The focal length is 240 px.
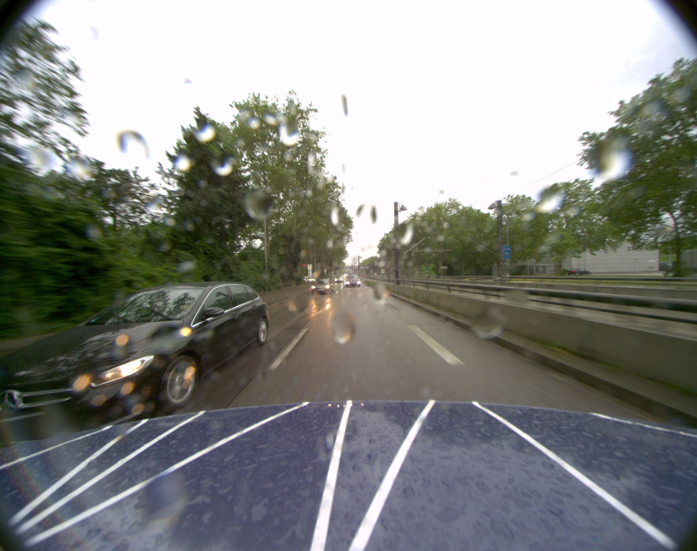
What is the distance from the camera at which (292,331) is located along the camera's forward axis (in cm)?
759

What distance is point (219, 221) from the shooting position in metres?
16.3

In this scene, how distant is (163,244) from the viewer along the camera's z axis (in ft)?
44.4

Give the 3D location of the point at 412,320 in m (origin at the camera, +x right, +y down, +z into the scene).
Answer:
(2.14, 1.45, 8.35)

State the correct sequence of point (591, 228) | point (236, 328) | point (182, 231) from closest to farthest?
1. point (236, 328)
2. point (182, 231)
3. point (591, 228)

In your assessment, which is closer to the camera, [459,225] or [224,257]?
[224,257]

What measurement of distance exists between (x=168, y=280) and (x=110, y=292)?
3118 millimetres

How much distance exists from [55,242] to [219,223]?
9.54 meters

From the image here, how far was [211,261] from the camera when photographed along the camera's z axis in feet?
50.7

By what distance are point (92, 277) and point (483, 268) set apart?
78.2 m

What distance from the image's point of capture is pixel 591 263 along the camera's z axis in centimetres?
5881

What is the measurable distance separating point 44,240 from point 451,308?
40.6 ft

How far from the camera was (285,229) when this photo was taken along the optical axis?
45.4m

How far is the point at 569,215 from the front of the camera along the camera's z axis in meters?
41.5

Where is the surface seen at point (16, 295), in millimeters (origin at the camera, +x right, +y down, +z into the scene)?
(-8489, 431, 6233)

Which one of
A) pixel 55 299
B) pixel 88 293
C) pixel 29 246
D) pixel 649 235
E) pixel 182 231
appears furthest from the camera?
pixel 649 235

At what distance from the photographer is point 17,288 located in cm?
633

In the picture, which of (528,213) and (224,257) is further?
(528,213)

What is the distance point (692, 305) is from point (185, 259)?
20.8 meters

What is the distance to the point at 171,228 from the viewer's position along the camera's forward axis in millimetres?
13606

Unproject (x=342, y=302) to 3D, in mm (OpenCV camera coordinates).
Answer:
(-474, 1481, 15137)

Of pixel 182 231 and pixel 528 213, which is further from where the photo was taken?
pixel 528 213

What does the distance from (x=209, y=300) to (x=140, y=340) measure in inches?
42.6
